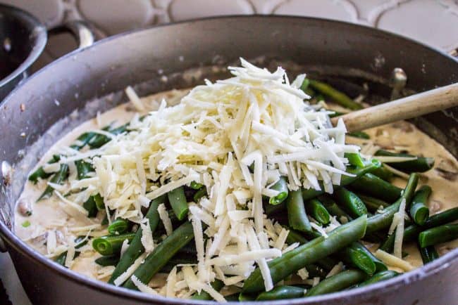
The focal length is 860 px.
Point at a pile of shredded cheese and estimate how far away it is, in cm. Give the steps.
Pixel: (220, 166)
Edge pixels: (72, 213), (344, 126)
Apparent span = √((344 − 72)² + (213 − 126)²) = 286 px
True span ≈ 16.4 cm
Distance from the camera = focal length × true span ÷ apparent span = 860 × 16.4 ÷ 286 = 49.3 cm
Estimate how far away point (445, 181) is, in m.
0.560
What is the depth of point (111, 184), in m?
0.506
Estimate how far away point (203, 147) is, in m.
0.493
